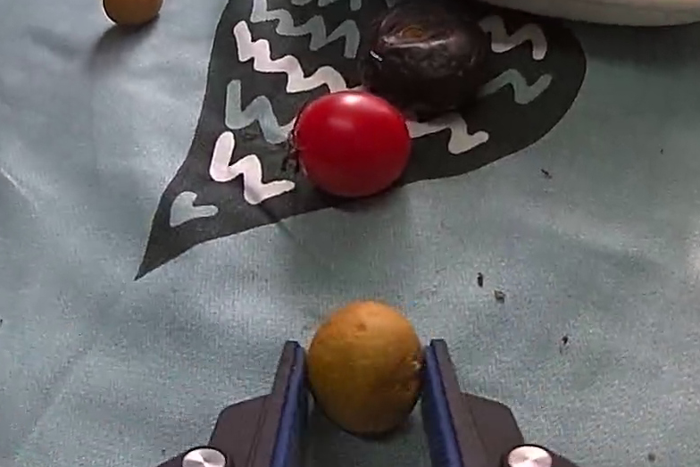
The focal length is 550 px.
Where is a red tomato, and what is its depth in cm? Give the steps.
Pixel: (353, 141)
Edge pixels: (296, 158), (409, 130)
Size in pixels = sqrt((409 - 296)**2 + (158 - 130)**2) = 116 px
Actual size ~ 3.2 cm
Distance = focal length * actual size / size in pixels = 550 * 3.2 / 116 = 15.2 cm
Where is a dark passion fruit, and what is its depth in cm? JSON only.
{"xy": [424, 54], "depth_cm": 16.5}
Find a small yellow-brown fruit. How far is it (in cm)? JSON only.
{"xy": [364, 378], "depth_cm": 11.1}
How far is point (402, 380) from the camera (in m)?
0.11
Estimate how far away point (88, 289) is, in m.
0.15
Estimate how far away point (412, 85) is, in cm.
16.6
